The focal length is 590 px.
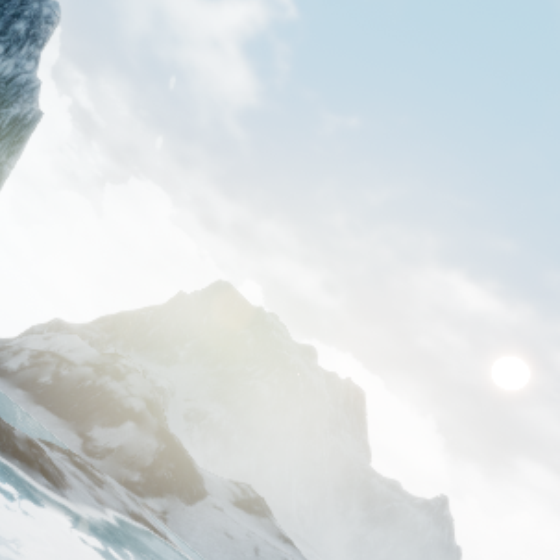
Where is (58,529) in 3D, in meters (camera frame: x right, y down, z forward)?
(-5.45, 6.11, 13.50)

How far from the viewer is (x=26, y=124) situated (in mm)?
25334

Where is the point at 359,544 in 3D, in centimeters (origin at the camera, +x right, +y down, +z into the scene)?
(952, 3517, 8148)

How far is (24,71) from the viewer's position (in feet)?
82.9

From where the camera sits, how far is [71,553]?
41.5ft

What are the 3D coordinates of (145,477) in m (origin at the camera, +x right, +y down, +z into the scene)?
(-7.45, 10.69, 30.81)

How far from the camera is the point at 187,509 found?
1214 inches

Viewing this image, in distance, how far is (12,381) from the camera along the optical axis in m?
33.3

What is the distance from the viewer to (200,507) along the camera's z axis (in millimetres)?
31646

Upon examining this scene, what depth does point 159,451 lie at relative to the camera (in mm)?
32586

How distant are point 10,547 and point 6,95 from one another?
20182 mm

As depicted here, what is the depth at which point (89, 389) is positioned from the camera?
3471 cm

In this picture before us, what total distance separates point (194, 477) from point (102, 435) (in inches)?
229

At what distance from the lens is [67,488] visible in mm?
17338

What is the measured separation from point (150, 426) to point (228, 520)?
23.0 ft
